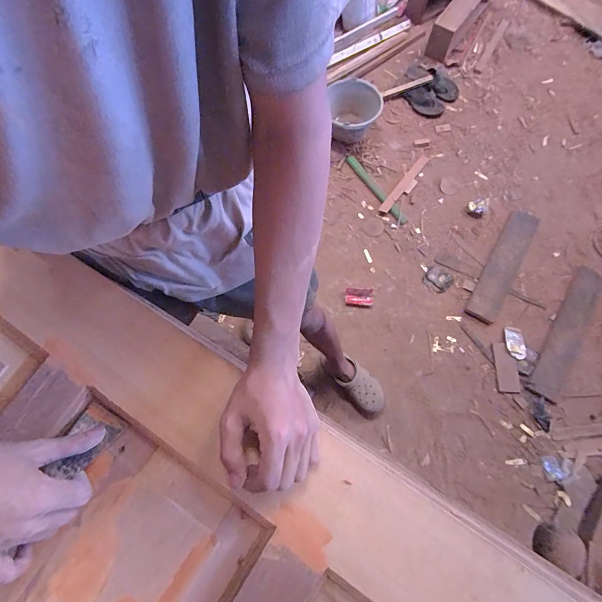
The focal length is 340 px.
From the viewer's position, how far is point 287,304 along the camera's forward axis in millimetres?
337

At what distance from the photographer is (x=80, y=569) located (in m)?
0.331

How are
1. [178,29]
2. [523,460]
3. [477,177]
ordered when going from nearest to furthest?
[178,29] < [523,460] < [477,177]

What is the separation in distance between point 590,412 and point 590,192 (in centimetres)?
101.3

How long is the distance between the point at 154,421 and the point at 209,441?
6.1 cm

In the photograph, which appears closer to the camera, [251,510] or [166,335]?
[251,510]

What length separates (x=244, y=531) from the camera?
1.093 ft

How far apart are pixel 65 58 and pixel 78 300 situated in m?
0.286

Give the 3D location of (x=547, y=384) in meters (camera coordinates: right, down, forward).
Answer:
(0.913, 0.311, 1.258)

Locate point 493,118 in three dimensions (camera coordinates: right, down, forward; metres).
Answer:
(0.945, -0.899, 1.666)

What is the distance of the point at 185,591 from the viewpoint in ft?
1.055

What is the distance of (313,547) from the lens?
322mm

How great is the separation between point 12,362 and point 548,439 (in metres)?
1.530

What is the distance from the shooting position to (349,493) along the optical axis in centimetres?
33.2

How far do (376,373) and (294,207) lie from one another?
112.4cm

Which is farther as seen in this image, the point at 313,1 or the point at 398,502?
the point at 398,502

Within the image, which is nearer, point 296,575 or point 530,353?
point 296,575

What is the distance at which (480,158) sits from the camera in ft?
5.116

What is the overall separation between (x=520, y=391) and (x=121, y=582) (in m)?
1.360

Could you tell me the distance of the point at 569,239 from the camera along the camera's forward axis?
4.887 feet

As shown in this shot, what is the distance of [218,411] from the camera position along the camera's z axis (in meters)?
0.356

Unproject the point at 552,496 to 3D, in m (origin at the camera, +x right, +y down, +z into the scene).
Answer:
(0.849, 0.661, 1.146)

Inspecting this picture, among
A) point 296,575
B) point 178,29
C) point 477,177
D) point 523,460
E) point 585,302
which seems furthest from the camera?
point 477,177
